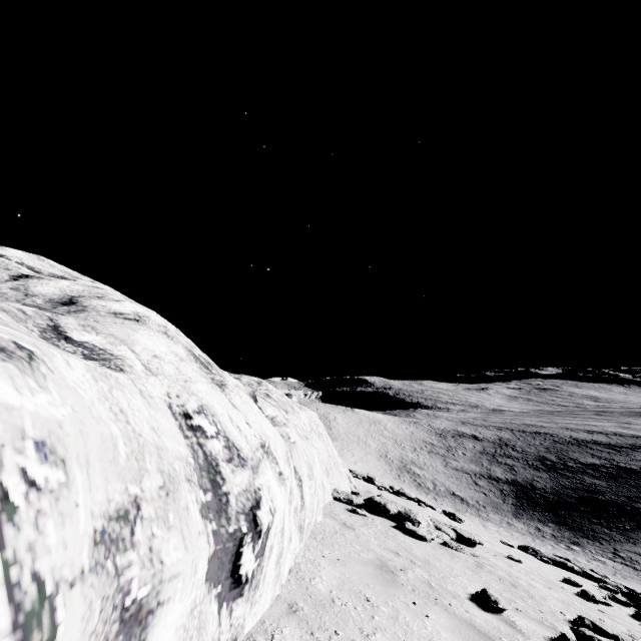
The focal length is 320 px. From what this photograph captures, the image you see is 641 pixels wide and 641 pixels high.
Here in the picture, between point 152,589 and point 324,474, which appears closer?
point 152,589

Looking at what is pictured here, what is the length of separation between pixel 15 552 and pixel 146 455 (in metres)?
1.08

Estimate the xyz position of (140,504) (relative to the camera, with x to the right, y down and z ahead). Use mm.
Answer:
(-1173, 1200, 2092)

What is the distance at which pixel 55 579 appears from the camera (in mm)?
1344

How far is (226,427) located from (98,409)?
66.6 inches

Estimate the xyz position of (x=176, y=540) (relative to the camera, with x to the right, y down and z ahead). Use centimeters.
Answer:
(-100, 153, 223)

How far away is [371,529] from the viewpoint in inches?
333

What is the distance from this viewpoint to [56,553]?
54.8 inches

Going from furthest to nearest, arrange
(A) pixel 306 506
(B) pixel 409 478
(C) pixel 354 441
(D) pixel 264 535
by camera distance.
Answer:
(C) pixel 354 441
(B) pixel 409 478
(A) pixel 306 506
(D) pixel 264 535

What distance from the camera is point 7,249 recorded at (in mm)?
6000

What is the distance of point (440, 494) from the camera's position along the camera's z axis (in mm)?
55875

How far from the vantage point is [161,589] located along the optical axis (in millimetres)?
2004

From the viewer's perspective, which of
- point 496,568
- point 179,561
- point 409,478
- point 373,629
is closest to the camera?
point 179,561

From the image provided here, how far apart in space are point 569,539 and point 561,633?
176 ft

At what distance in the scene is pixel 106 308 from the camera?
423 centimetres

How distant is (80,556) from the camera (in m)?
1.53

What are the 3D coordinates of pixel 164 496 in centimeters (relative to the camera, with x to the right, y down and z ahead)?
(-112, 127, 231)

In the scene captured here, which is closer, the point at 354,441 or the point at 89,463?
the point at 89,463

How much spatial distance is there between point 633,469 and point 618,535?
99.3 ft

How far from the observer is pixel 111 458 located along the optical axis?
6.64 ft

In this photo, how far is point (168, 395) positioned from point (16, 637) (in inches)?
91.1

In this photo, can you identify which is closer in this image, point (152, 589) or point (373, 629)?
point (152, 589)

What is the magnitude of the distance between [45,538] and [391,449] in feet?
259
